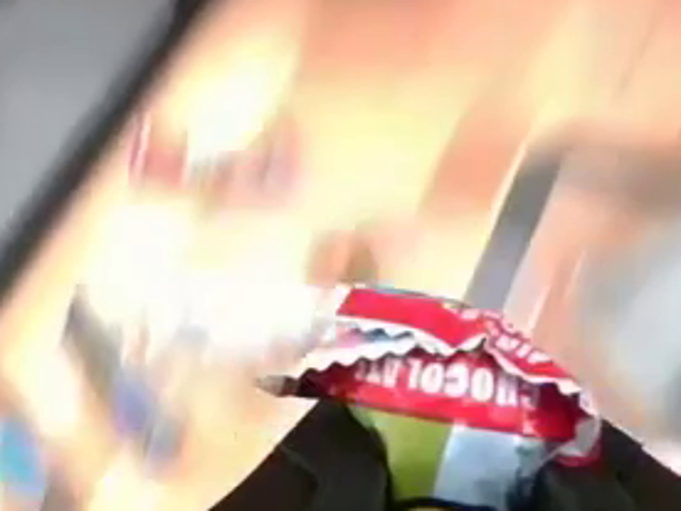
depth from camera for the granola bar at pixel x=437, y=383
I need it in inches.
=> around 3.0 in
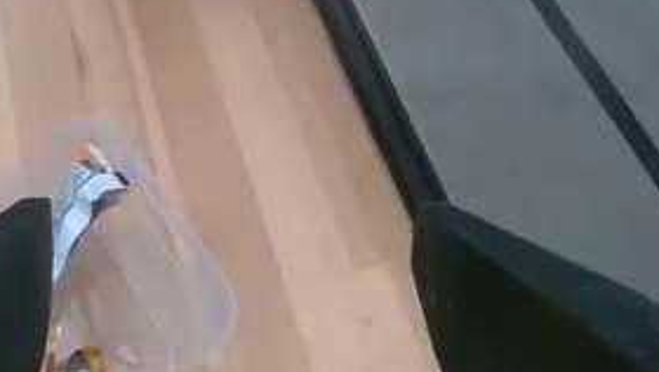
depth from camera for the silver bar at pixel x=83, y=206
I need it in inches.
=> around 14.6 in
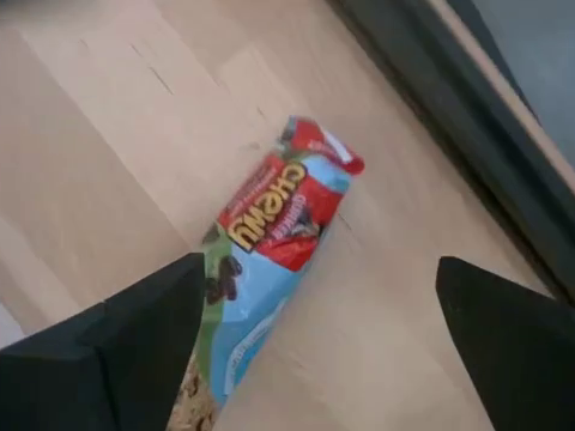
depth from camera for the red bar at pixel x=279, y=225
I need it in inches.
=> around 4.8 in
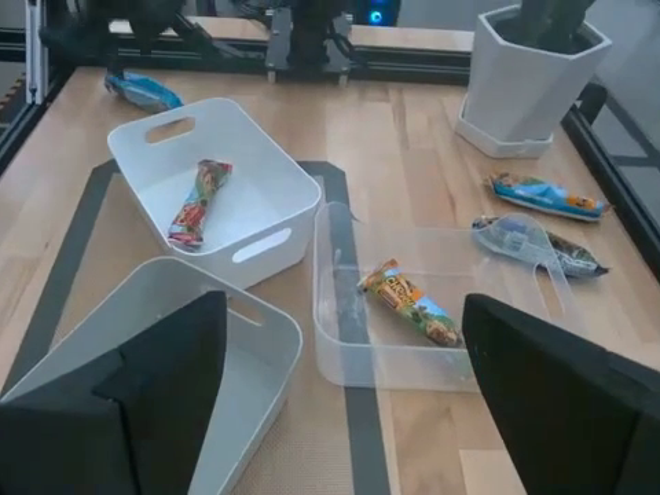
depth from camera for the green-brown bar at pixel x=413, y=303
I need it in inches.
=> around 15.9 in
